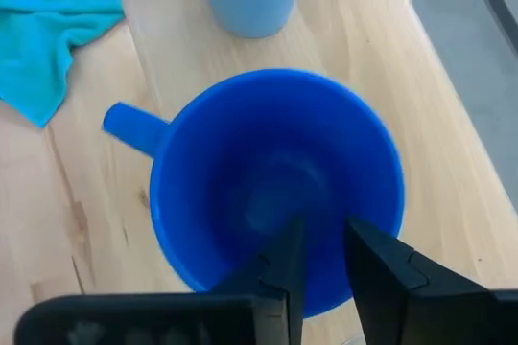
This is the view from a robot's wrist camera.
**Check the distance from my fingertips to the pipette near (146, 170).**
This photo doesn't show any pipette.

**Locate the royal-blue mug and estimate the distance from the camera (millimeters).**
(275, 182), 154 millimeters

